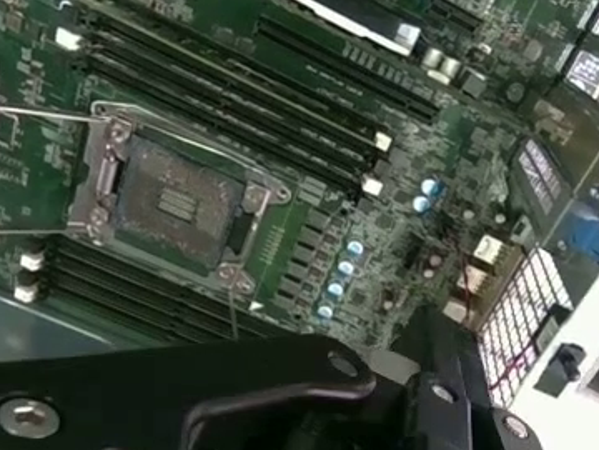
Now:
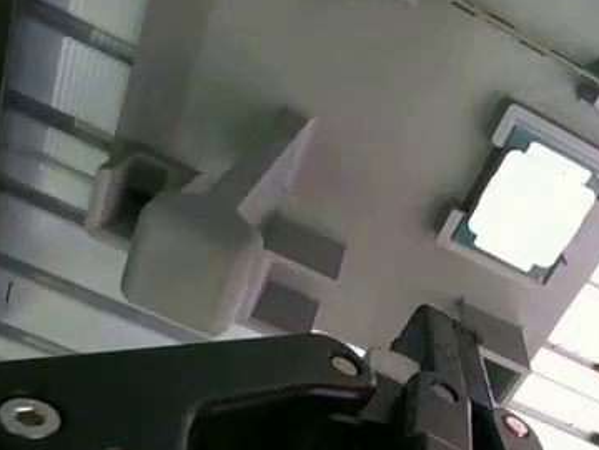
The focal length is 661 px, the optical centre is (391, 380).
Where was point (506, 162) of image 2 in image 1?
out of view
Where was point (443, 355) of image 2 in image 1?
on the gripper
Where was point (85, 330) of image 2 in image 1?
hidden
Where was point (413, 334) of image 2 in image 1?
on the gripper
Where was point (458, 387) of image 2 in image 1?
on the gripper
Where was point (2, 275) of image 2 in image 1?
hidden
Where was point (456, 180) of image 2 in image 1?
out of view
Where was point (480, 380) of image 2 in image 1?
on the gripper
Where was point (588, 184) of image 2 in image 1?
out of view
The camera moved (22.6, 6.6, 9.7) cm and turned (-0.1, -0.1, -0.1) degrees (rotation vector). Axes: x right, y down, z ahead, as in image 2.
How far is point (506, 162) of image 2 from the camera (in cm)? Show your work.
Match in image 1: out of view, so can't triangulate
Depth ≈ 26.7 cm
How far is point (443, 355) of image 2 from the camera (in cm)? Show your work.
Match in image 1: it moves with the camera, so can't triangulate
Depth ≈ 14.5 cm
